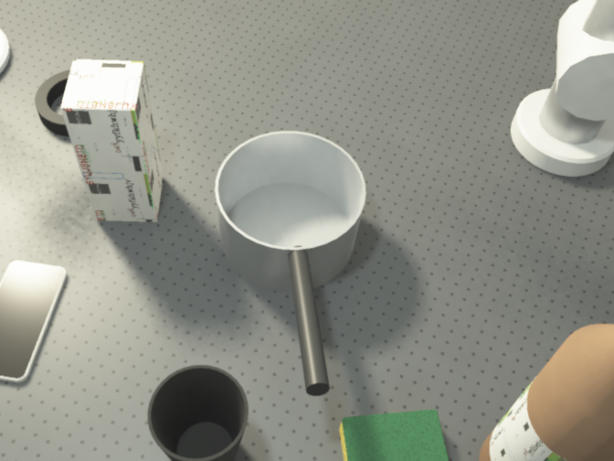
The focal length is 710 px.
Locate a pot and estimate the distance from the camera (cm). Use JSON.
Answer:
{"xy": [291, 211], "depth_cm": 89.2}

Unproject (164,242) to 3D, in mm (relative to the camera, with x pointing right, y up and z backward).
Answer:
(-173, -15, -859)

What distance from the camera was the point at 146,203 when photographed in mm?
843

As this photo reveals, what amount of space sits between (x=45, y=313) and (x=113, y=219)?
0.479 ft

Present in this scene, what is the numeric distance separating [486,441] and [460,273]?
21.2 centimetres

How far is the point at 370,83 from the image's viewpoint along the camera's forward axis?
1039mm

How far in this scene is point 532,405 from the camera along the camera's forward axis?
1.933 ft

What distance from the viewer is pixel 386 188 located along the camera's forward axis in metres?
0.927

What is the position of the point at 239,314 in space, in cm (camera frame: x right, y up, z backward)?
(-7.7, -9.6, -80.9)

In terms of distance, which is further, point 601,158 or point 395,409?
point 601,158

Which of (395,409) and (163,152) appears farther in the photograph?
(163,152)

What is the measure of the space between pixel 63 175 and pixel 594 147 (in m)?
0.695

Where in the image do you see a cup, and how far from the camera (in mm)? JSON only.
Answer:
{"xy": [198, 414], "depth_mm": 717}

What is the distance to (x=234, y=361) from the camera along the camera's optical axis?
2.544 ft

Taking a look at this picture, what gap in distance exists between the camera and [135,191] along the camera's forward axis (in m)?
0.824

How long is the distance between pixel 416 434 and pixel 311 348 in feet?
0.492

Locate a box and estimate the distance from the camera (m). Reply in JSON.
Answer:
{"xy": [114, 138], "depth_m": 0.749}

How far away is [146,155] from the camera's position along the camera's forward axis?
79.0cm

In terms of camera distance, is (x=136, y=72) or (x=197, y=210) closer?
(x=136, y=72)

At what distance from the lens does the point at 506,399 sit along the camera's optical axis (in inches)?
30.33

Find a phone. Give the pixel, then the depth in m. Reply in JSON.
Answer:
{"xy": [16, 322], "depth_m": 0.777}
